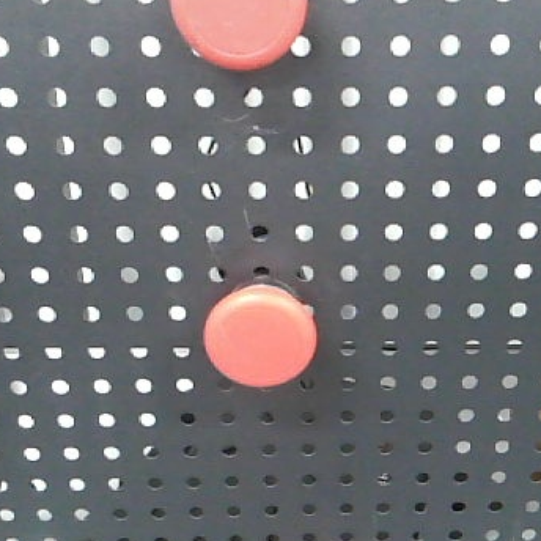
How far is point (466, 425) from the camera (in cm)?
30.9
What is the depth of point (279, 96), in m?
0.252
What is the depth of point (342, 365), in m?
0.297
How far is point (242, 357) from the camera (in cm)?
26.9
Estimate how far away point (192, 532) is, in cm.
33.2
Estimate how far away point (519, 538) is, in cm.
34.0
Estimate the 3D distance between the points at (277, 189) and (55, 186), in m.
0.075
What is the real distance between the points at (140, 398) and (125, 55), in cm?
12.8
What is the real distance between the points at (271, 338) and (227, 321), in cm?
1.6
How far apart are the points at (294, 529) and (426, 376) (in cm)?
9.3
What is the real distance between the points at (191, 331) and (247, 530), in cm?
9.8
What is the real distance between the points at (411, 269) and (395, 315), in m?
0.020
